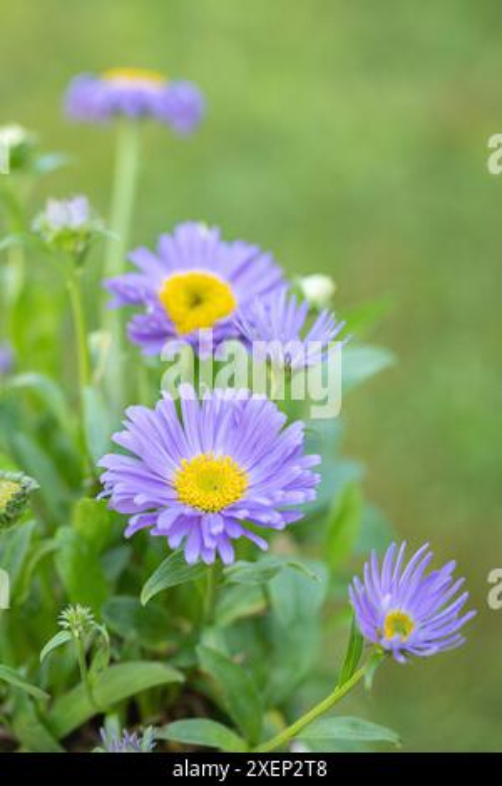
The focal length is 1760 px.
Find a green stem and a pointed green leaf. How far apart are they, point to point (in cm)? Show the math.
Green stem: pixel (119, 248), depth ≈ 42.7 cm
Pointed green leaf: pixel (107, 693), depth ≈ 33.8 cm
Difference in the image plane ≈ 9.3 cm
Depth difference = 42.7 - 33.8 = 8.9 cm
Straight-line distance = √(difference in the image plane² + depth difference²) = √(9.3² + 8.9²) = 12.9 cm
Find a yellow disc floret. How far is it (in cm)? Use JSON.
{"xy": [196, 300], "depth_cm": 35.6}
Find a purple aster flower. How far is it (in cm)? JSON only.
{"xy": [210, 472], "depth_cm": 31.4}
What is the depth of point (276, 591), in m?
0.37
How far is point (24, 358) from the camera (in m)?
0.42
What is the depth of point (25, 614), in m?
0.37
